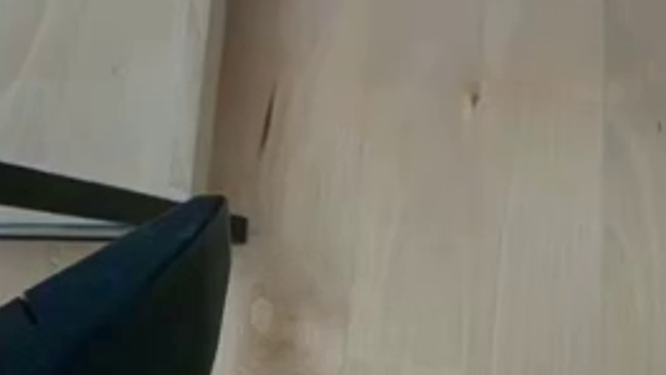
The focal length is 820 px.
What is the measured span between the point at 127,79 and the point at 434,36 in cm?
12.2

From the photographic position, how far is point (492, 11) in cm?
32.1

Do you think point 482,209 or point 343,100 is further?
point 343,100

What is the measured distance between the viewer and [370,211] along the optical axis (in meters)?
0.324

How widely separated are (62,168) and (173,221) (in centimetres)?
24.2

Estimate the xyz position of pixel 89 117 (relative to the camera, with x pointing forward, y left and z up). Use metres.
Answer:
(0.322, 0.094, 0.028)

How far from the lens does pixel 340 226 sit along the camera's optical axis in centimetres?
32.7

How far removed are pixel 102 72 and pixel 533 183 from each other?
17.2cm

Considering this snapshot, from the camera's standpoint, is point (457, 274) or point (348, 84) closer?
point (457, 274)

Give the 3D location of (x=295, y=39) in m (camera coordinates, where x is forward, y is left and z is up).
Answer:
(0.349, 0.016, 0.064)

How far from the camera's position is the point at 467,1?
325 millimetres

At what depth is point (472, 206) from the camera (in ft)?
1.020

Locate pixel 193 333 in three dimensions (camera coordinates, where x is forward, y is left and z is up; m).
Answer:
(0.095, 0.015, -0.016)

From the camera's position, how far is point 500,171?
309 millimetres

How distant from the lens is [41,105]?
33.1 cm

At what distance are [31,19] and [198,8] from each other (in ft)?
0.256

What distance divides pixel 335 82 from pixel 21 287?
166 millimetres

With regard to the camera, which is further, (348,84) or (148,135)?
(348,84)

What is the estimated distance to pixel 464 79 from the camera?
32.0cm

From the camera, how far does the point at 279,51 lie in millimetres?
350

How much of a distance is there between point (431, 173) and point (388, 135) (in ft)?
0.078
